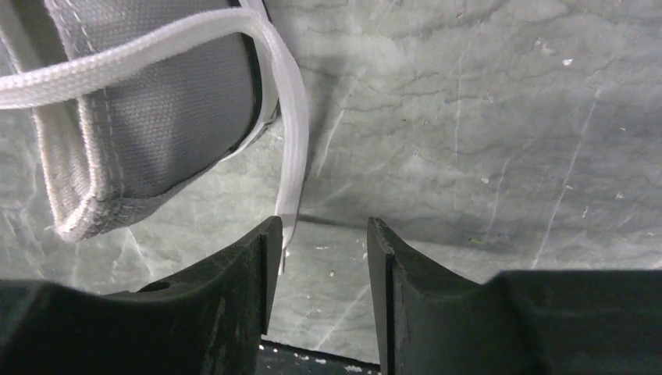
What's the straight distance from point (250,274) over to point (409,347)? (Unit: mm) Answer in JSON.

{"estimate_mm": 49}

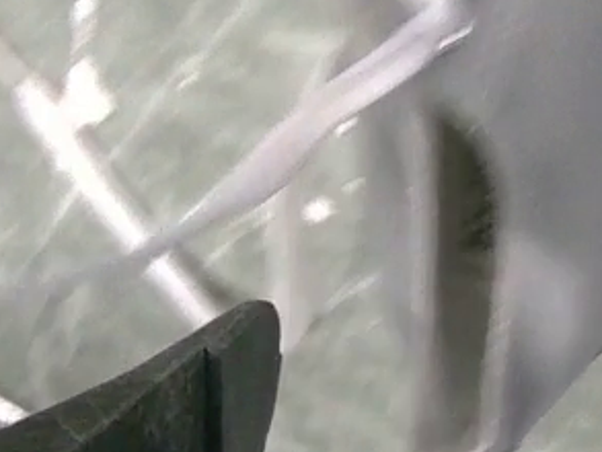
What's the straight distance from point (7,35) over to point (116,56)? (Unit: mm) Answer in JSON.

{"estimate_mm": 38}

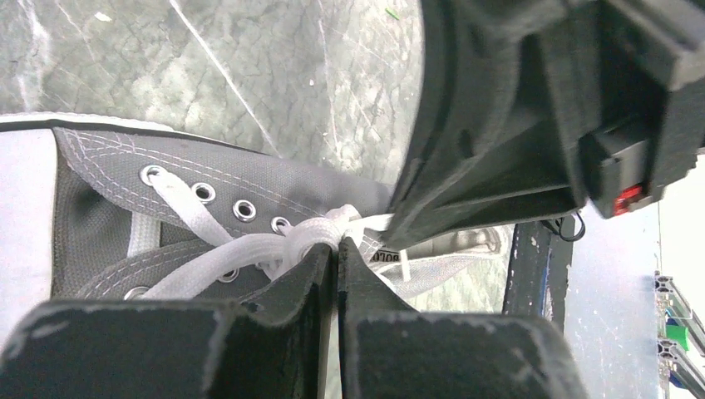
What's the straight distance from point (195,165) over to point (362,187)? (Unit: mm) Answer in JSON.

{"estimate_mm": 89}

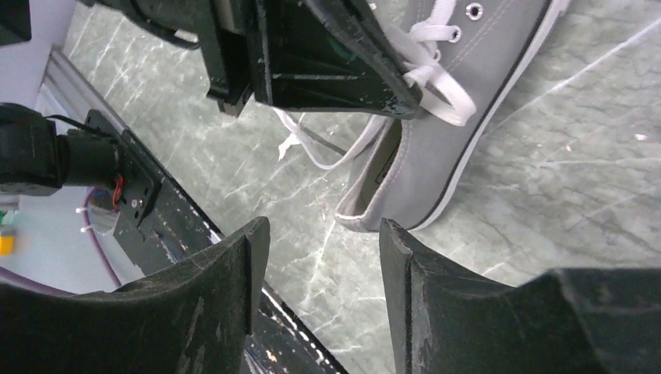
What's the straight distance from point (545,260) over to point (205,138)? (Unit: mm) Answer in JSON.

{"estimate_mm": 331}

